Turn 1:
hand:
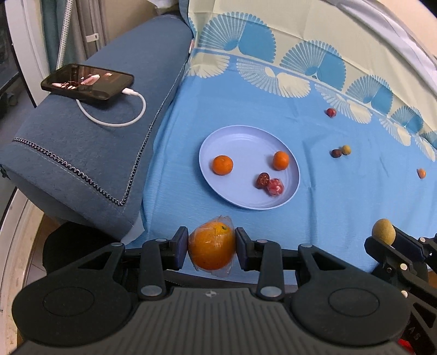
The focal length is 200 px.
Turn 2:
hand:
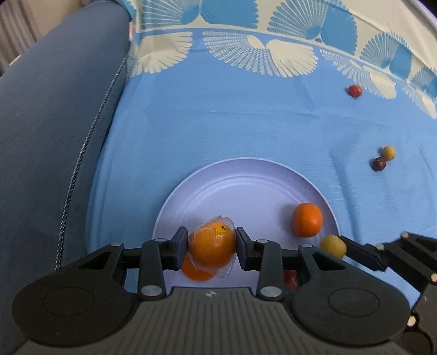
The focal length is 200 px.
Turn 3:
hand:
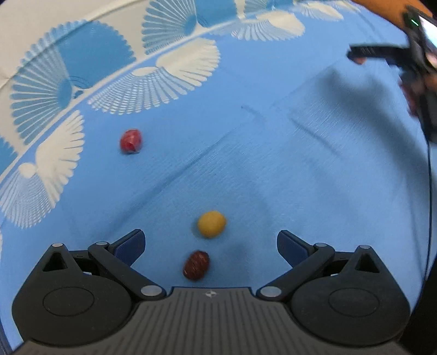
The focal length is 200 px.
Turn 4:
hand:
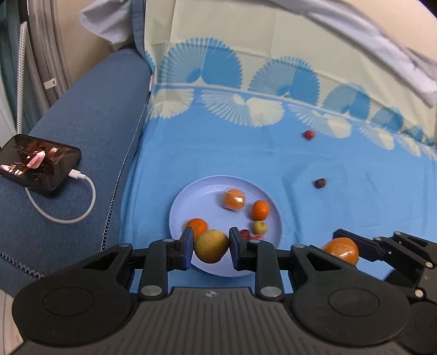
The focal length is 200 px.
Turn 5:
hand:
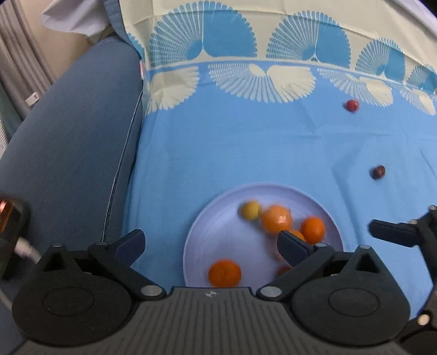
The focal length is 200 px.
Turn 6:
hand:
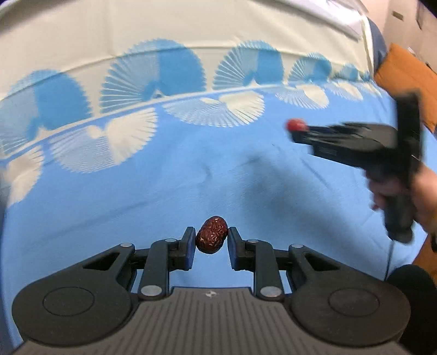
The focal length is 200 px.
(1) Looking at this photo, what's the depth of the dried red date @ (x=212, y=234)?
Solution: 13.1 cm.
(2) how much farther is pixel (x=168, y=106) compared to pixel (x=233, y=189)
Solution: 13.6 cm.
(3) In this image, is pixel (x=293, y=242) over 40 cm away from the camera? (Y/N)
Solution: N.
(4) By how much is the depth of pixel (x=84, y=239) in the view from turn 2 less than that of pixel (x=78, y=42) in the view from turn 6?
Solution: 8.6 cm.
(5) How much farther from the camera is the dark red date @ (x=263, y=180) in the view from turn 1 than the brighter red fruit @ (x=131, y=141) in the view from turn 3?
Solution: 12.0 cm.
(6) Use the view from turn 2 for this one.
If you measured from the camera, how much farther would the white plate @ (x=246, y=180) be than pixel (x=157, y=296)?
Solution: 17.3 cm.
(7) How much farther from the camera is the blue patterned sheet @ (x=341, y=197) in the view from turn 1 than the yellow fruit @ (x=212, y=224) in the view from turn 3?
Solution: 19.5 cm.
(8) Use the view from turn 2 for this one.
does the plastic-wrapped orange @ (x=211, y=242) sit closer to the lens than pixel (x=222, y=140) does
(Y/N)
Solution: Y.
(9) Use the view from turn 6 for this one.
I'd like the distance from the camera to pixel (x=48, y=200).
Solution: 29.8 cm.
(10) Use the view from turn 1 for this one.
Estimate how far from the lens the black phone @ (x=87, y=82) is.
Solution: 23.0 cm.
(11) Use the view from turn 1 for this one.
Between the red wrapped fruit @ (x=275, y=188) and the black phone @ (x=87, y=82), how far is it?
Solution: 35.1 cm.
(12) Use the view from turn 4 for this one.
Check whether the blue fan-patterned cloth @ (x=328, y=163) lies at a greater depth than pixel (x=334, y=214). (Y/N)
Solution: Y.
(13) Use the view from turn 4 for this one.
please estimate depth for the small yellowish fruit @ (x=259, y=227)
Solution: 33.9 cm.
